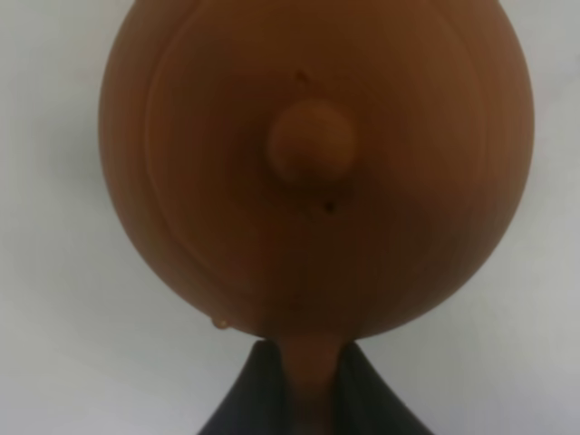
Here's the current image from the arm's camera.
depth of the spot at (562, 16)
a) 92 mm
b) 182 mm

b

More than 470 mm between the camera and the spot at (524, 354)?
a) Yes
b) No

b

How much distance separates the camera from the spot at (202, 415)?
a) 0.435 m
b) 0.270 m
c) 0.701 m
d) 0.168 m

b

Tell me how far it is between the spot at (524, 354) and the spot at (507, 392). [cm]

1.9 cm

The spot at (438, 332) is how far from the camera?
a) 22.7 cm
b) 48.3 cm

a

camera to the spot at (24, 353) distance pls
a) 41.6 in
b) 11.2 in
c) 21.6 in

b

